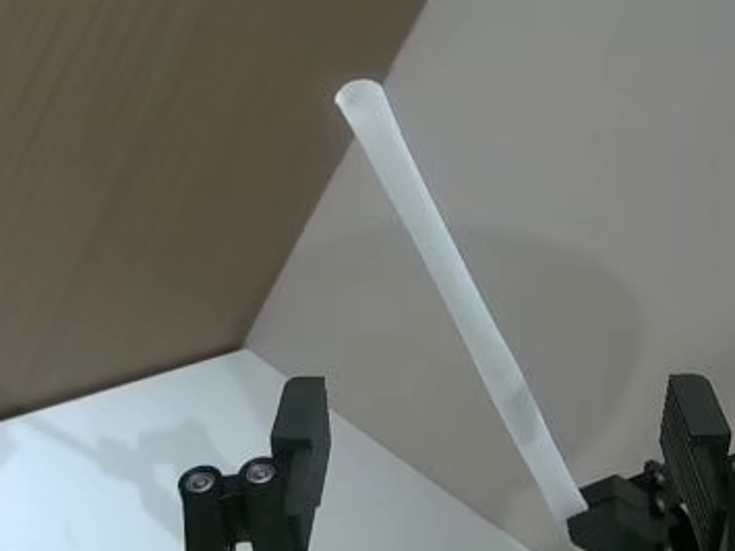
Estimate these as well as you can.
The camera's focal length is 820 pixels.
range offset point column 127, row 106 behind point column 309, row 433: 326 millimeters
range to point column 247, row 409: 738 millimeters
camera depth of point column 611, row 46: 665 millimeters
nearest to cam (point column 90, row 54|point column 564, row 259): point column 90, row 54
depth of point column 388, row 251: 776 millimeters
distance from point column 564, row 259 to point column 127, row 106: 393 millimeters
